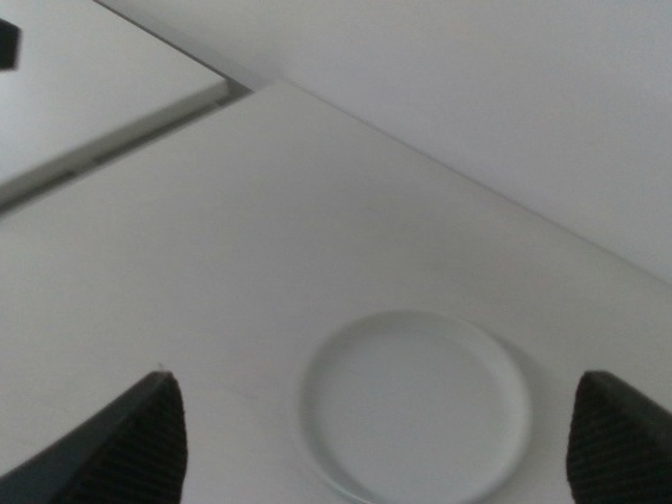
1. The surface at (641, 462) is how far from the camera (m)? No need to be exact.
~0.09 meters
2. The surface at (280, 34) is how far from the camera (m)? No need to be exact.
~0.86 meters
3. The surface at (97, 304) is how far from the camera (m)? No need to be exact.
~0.60 meters
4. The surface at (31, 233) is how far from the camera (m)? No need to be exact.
~0.68 meters
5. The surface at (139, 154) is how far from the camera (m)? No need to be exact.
~0.79 meters
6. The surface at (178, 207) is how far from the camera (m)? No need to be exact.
~0.71 meters
